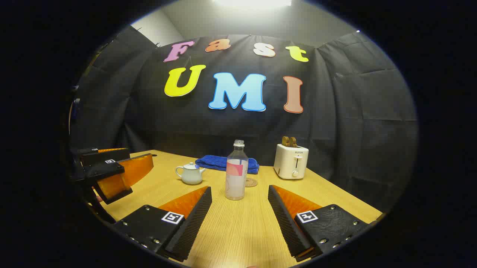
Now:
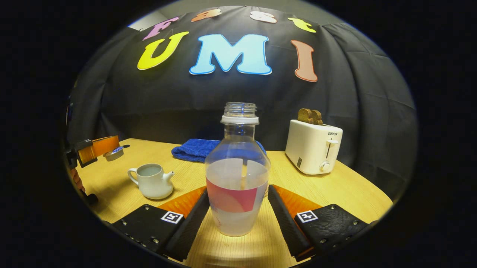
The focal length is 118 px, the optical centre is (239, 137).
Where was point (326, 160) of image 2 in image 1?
[296, 169]
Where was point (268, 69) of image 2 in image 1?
[263, 106]
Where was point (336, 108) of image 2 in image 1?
[317, 133]
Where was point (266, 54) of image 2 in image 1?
[263, 93]
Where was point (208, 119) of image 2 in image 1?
[220, 142]
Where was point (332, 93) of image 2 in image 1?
[315, 120]
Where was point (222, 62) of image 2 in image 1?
[231, 101]
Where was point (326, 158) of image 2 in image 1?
[296, 168]
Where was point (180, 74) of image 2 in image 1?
[201, 106]
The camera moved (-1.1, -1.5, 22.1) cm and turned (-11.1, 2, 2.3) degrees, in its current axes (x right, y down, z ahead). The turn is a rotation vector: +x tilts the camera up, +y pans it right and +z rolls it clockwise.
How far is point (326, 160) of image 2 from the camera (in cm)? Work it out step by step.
Same point in image 1: (296, 169)
Lens distortion: too large to triangulate
Depth by eye ≈ 26.2 cm
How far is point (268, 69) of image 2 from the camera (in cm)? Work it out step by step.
Same point in image 1: (263, 106)
Lens distortion: too large to triangulate
Depth by eye ≈ 41.9 cm
